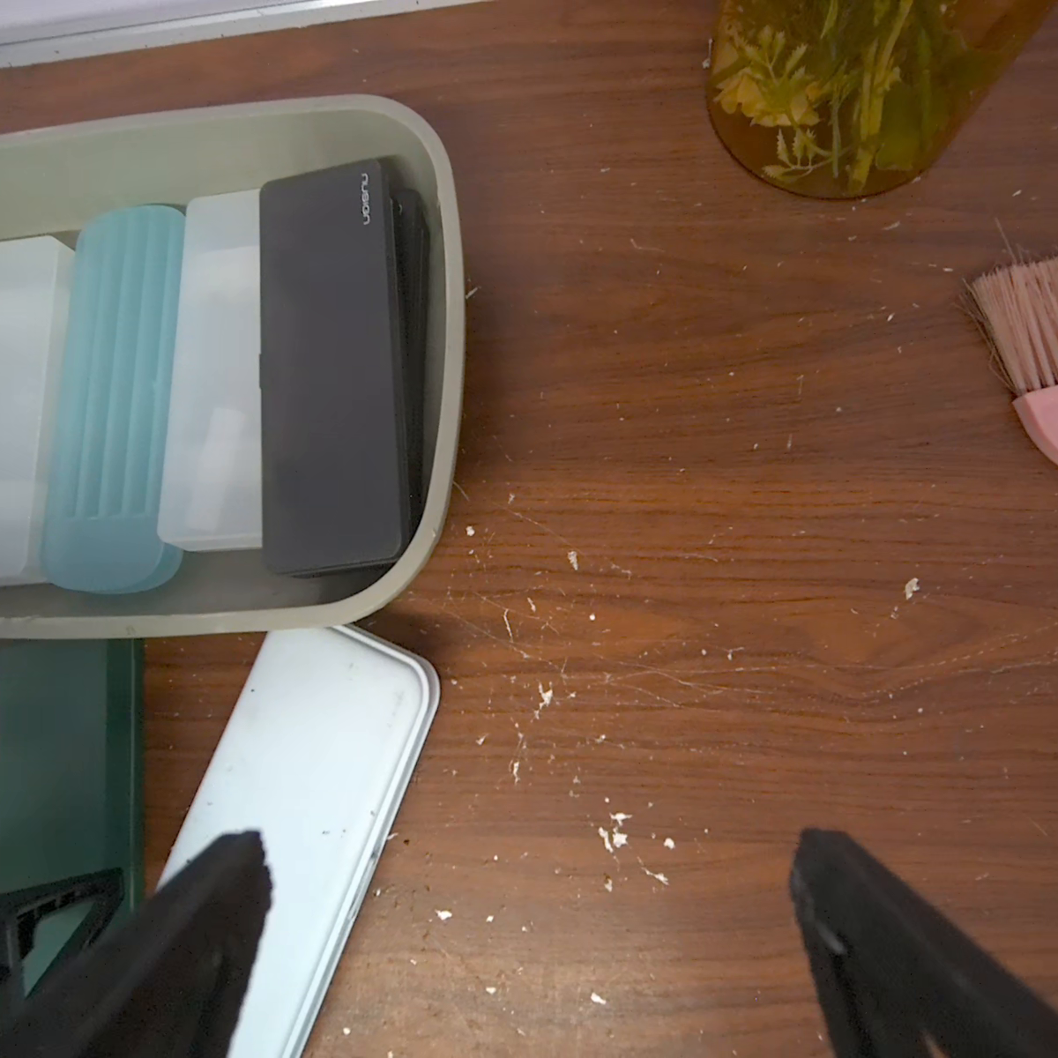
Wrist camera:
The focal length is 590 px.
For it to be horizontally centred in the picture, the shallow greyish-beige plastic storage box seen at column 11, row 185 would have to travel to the right.
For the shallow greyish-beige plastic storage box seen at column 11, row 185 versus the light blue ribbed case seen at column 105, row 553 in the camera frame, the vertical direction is up.
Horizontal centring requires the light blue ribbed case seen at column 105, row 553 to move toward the right.
